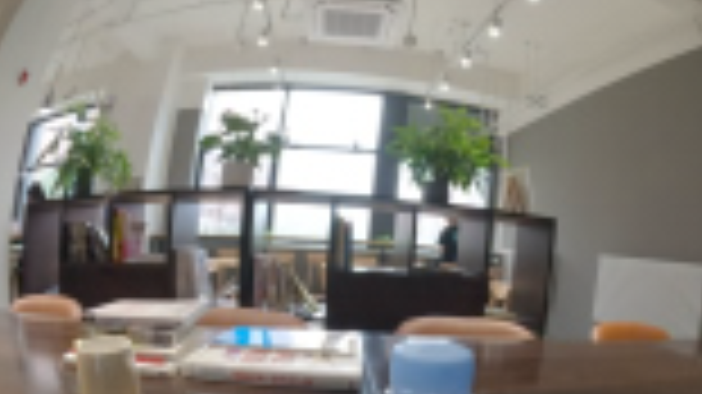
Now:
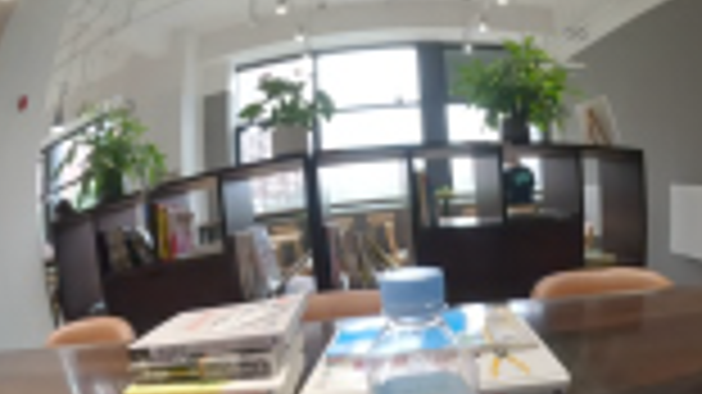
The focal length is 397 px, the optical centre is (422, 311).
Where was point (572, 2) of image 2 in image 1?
[540, 70]
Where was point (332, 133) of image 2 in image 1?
[289, 168]
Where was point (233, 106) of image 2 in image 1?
[202, 125]
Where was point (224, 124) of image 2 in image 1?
[191, 140]
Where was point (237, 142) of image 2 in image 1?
[200, 161]
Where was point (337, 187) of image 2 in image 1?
[285, 222]
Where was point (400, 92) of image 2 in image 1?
[358, 139]
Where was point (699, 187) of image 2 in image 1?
[627, 260]
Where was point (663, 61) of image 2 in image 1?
[613, 135]
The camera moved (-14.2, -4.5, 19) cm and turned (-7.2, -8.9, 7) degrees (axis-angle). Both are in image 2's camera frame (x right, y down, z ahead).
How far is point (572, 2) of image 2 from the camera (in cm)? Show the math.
In image 1: (540, 70)
Lens distortion: too large to triangulate
Estimated depth ≈ 400.0 cm
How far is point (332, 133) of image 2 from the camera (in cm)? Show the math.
In image 1: (289, 168)
Lens distortion: too large to triangulate
Estimated depth ≈ 562.8 cm
